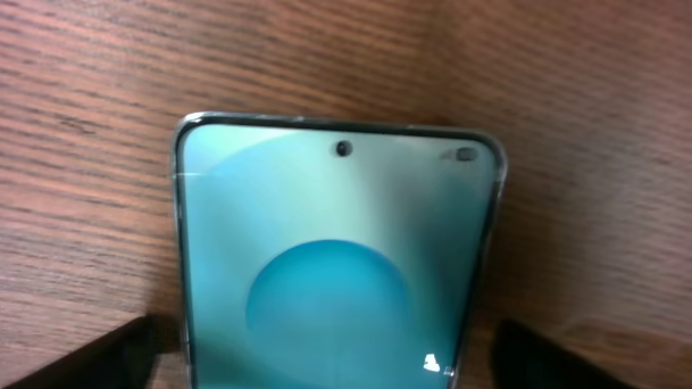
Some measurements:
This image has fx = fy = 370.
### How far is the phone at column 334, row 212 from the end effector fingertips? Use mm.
The phone at column 334, row 212 is 35 millimetres away.

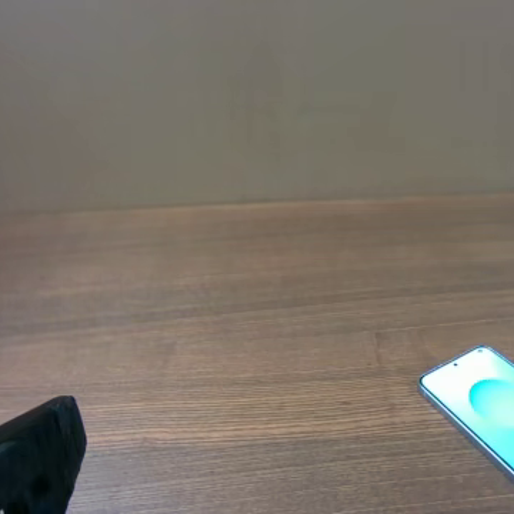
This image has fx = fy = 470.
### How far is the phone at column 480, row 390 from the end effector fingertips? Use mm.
The phone at column 480, row 390 is 253 millimetres away.

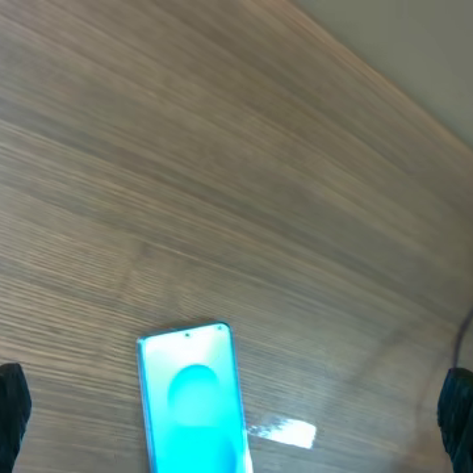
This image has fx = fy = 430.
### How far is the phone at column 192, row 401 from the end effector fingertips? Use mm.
The phone at column 192, row 401 is 214 millimetres away.

